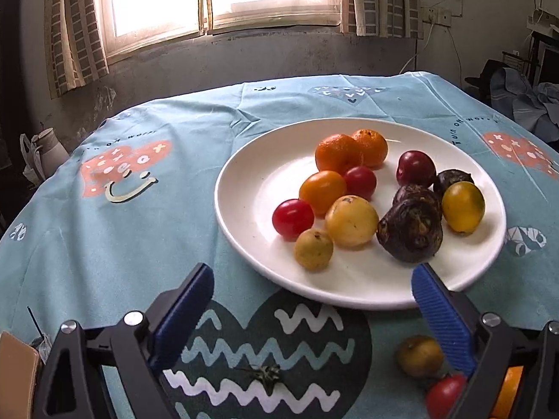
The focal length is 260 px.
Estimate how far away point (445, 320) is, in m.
0.08
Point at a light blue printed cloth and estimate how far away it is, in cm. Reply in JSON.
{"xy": [120, 229], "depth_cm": 20.4}
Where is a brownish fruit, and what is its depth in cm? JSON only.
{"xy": [420, 357], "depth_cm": 11.1}
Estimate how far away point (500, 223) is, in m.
0.17
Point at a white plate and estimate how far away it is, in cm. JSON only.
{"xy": [255, 161], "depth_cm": 26.2}
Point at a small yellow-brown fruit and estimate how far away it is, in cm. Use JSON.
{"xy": [314, 251], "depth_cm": 16.4}
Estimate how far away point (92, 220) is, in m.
0.21
